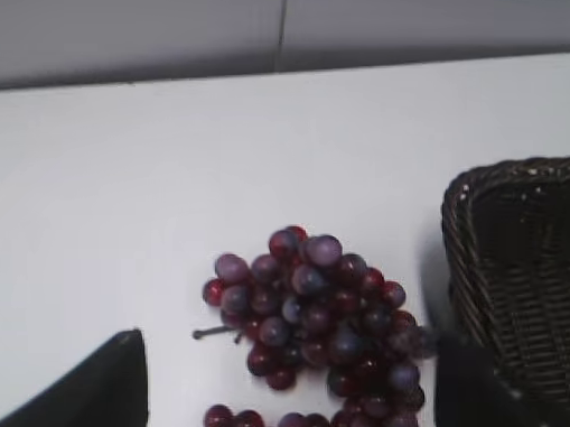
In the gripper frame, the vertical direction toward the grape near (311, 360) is down.
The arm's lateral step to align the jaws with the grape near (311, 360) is 1.5 centimetres right.
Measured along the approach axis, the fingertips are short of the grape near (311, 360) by 18.6 centimetres.
